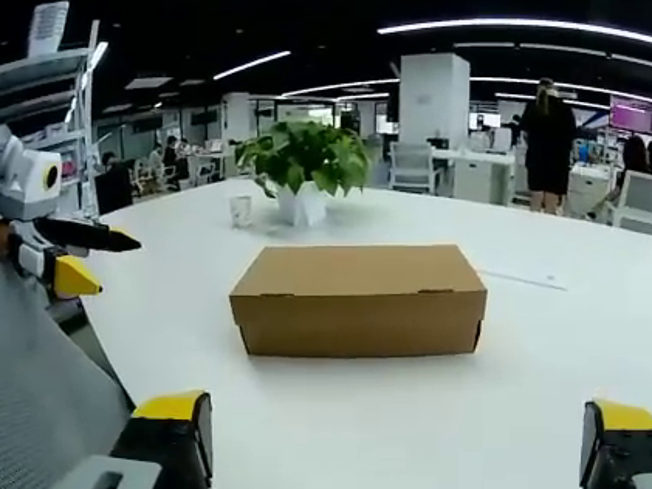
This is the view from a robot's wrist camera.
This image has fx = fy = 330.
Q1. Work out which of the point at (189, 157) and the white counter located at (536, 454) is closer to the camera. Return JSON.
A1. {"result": "white counter located at (536, 454)"}

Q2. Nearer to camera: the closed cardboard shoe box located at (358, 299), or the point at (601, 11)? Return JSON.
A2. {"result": "closed cardboard shoe box located at (358, 299)"}

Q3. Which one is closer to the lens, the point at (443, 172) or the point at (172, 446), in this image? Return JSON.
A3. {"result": "point at (172, 446)"}

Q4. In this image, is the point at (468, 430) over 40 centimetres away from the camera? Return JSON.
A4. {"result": false}

